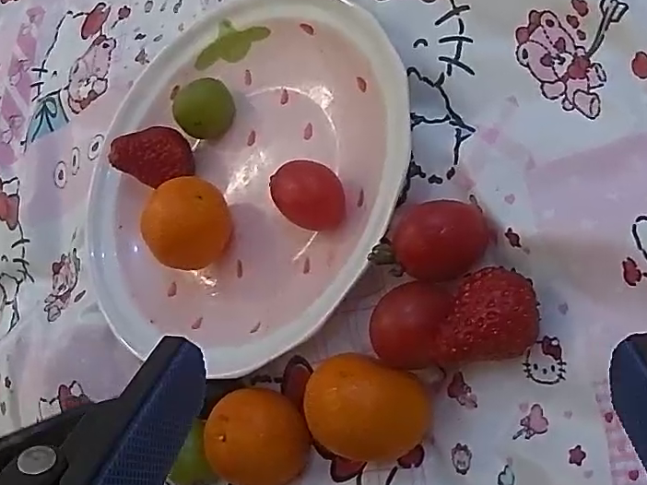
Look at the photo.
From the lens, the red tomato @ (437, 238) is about twenty centimetres away.
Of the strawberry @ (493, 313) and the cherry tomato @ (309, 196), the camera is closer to the strawberry.
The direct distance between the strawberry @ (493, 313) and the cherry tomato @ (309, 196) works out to ten centimetres.
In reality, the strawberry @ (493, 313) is three centimetres wide.
